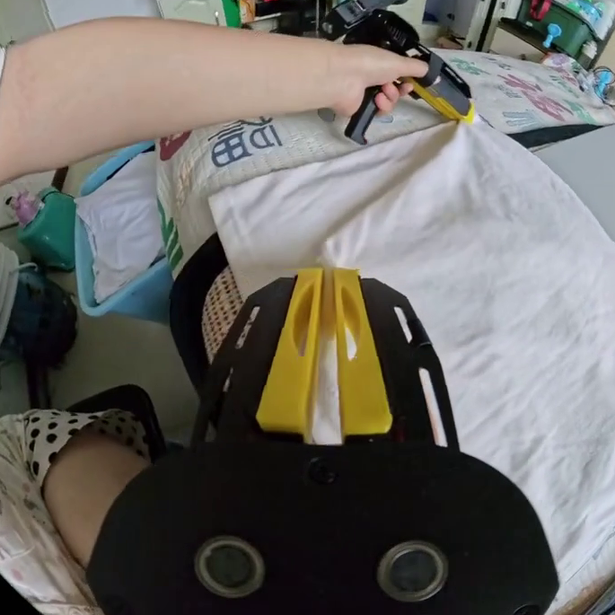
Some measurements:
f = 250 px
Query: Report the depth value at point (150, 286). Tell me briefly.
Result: That's 1108 mm.
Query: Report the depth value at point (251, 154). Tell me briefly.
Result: That's 571 mm.
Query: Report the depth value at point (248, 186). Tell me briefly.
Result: That's 515 mm.
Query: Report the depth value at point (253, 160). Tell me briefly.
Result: That's 562 mm.
